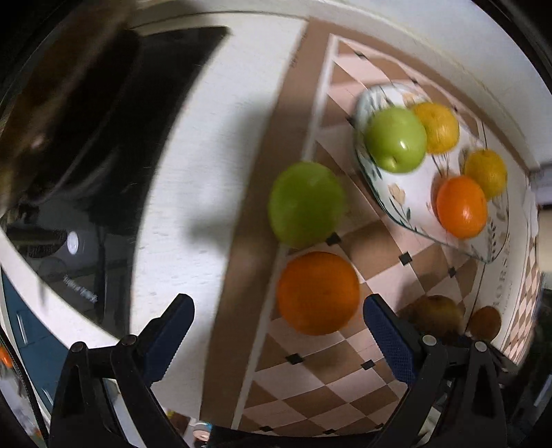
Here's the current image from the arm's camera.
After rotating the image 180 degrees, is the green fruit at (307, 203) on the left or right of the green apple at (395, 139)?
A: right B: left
A

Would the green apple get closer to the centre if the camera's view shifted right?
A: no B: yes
B

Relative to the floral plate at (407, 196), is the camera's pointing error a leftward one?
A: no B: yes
B

